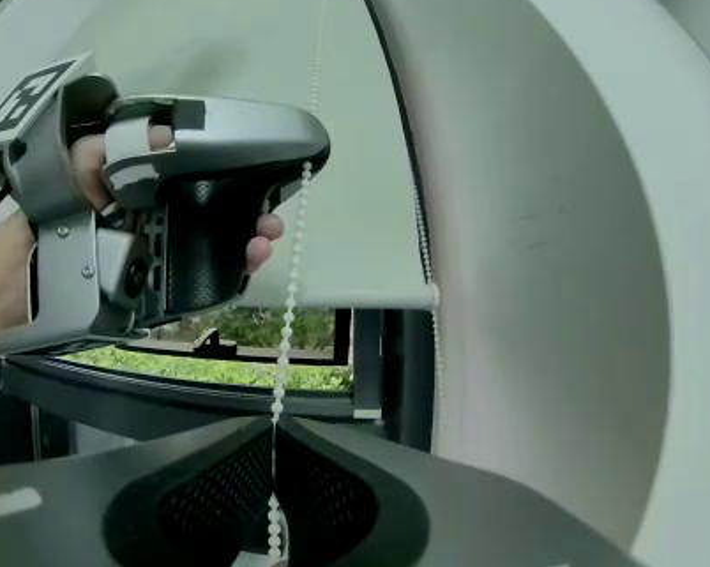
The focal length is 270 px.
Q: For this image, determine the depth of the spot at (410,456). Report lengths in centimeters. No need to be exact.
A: 8 cm
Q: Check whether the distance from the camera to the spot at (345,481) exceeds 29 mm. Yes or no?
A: yes
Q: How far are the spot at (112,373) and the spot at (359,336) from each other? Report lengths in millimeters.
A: 356 mm
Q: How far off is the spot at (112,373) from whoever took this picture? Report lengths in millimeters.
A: 266 mm
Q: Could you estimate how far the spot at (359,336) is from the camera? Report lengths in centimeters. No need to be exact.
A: 32 cm
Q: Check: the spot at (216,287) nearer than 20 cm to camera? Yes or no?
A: yes
